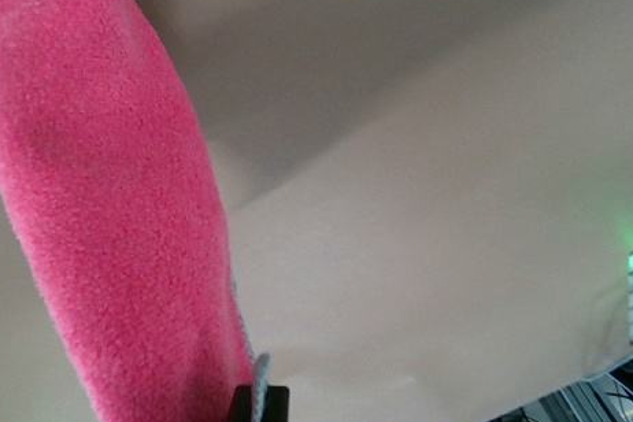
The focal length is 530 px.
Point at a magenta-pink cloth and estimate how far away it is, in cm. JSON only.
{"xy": [78, 102], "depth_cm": 17.0}
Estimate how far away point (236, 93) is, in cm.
28.6
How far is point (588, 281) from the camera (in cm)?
51.4
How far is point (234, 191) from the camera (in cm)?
33.2
